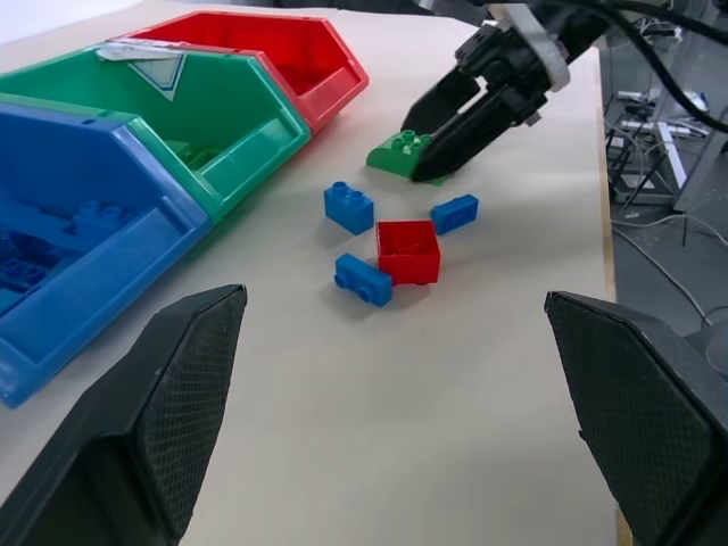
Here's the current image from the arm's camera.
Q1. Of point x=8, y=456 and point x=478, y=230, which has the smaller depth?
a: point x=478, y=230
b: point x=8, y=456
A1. b

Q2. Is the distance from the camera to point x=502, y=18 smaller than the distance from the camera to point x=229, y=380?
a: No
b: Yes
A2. a

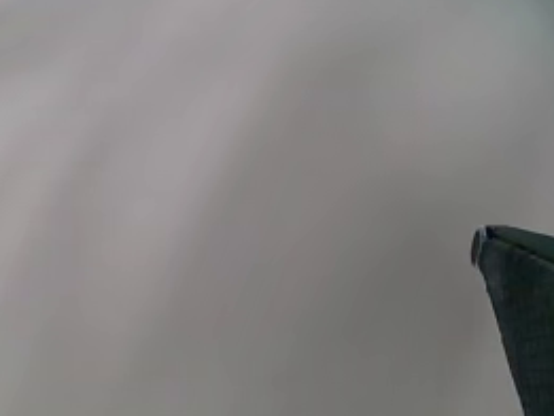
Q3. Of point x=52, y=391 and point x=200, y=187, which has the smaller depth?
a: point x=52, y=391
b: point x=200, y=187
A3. a

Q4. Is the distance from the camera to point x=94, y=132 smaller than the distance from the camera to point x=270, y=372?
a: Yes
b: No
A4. b

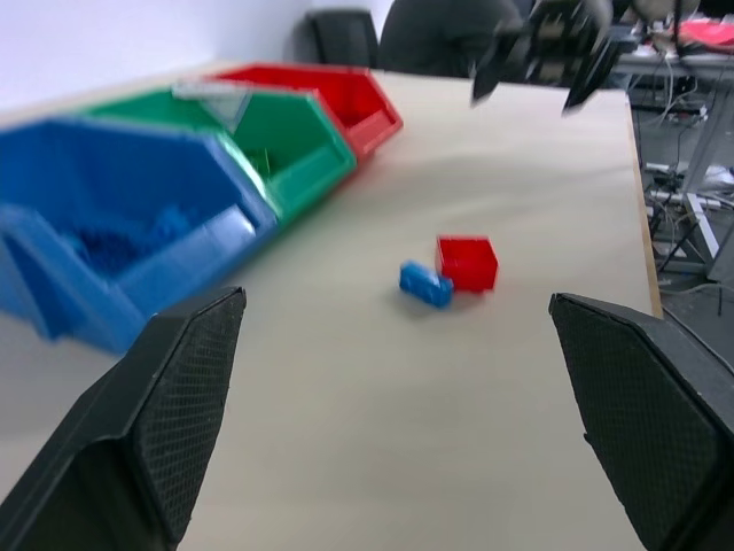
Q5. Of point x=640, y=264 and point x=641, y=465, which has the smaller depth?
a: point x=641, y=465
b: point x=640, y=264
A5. a

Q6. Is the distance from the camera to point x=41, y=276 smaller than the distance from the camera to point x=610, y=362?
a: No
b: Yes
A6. a

